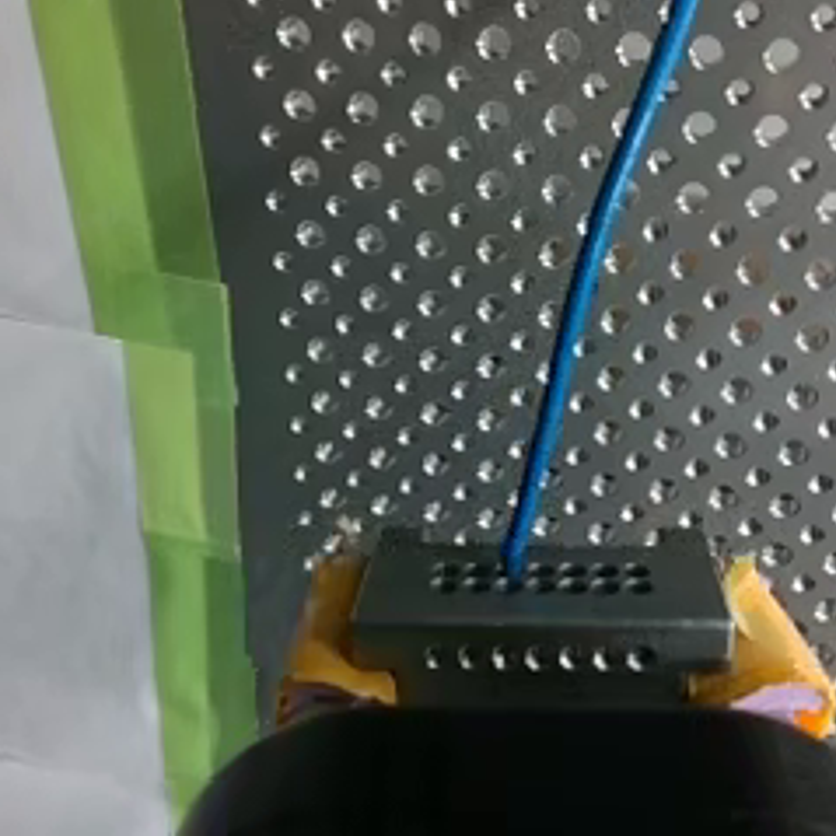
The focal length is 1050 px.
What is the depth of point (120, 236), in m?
0.353
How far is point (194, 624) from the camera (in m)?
0.430
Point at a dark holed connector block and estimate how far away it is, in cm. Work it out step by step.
Location: (596, 631)
Edge pixels: (354, 616), (729, 621)
Apparent size = sqrt((729 - 354)**2 + (621 - 616)**2) = 375 px
Physical size ~ 4.1 cm
Distance = focal length * physical size / apparent size = 1050 * 4.1 / 375 = 11.5 cm
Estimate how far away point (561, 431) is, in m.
0.353
